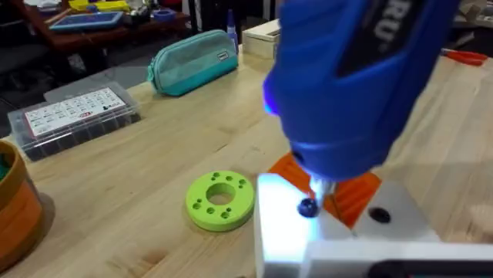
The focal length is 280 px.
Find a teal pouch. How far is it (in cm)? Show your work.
Position in the image: (197, 59)
Opposite edges: (180, 41), (201, 84)
Span in pixels = √((201 − 180)² + (84 − 41)²) = 48 px
Real span ≈ 10.0 cm
Depth = focal length × real span ÷ span in pixels = 280 × 10.0 ÷ 48 = 58.3 cm
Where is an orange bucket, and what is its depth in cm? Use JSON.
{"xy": [21, 208], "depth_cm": 29.7}
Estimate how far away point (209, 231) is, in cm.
34.1
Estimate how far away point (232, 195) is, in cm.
37.7
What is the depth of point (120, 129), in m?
0.52
